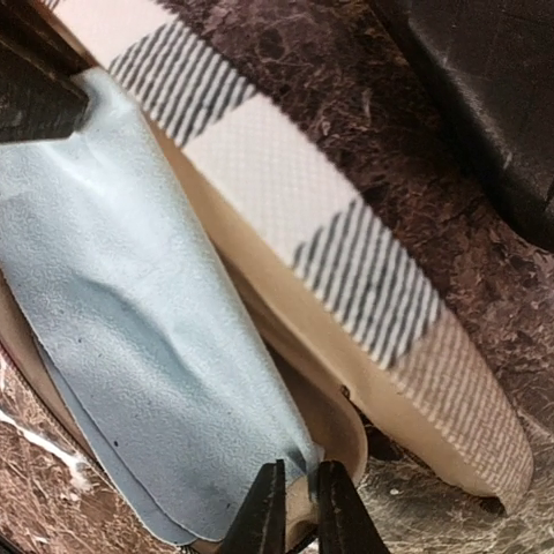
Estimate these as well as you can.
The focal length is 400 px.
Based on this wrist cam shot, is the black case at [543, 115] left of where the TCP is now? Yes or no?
No.
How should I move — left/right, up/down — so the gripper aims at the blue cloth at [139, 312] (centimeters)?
Left: 4.6cm, then up: 3.3cm.
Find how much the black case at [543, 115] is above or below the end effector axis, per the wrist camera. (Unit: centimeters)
Up: 8.9cm.
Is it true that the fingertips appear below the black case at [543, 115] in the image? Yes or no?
Yes.
